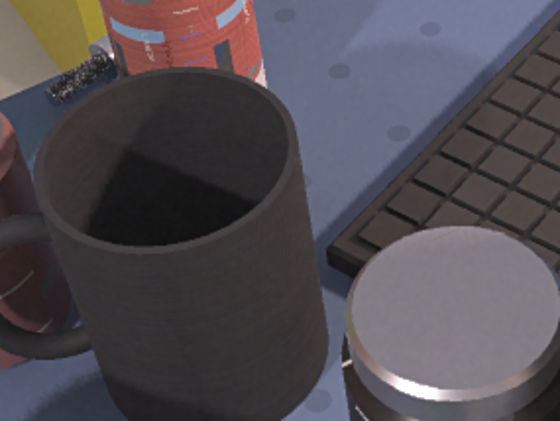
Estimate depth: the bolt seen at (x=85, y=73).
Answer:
63.2 centimetres
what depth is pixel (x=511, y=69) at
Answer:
59.7 centimetres
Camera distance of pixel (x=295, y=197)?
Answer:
44.7 centimetres
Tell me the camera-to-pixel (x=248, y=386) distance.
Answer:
47.9 centimetres
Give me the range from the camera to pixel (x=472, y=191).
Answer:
54.6 centimetres
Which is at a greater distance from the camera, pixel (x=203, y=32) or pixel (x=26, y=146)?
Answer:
pixel (x=26, y=146)
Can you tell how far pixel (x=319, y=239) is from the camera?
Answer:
56.1 centimetres
